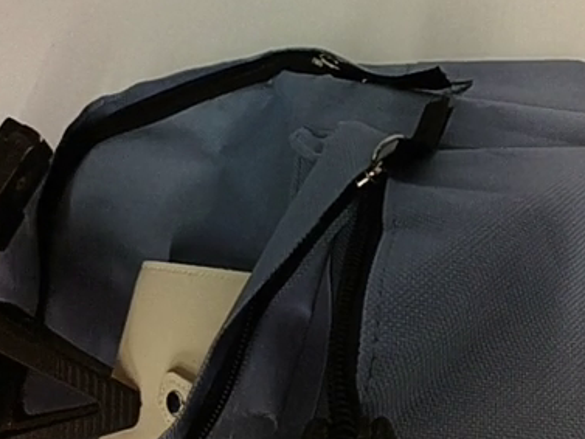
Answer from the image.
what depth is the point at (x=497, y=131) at 242mm
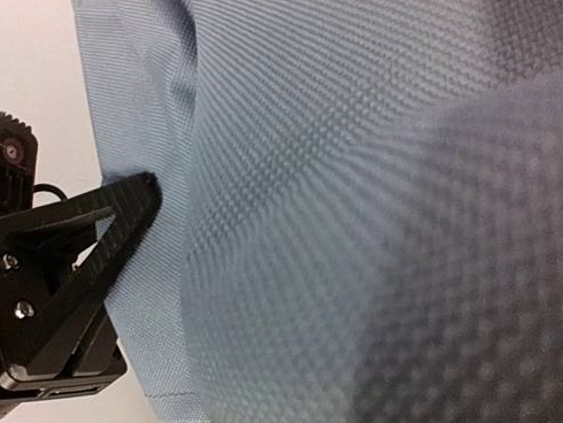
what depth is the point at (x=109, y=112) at 134mm
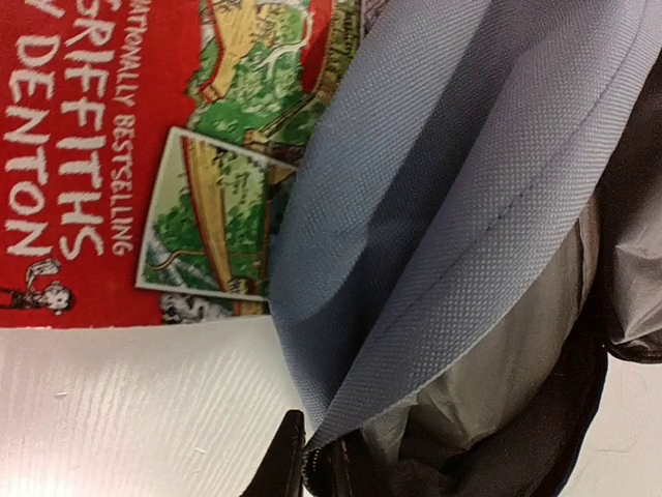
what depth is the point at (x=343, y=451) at 71mm
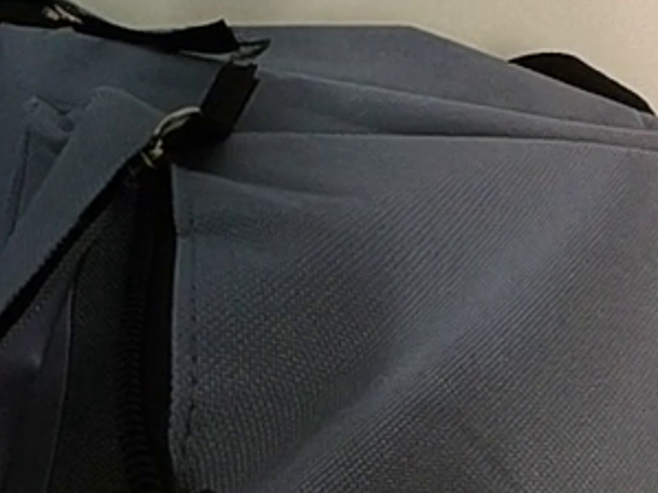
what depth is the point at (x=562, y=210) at 217mm
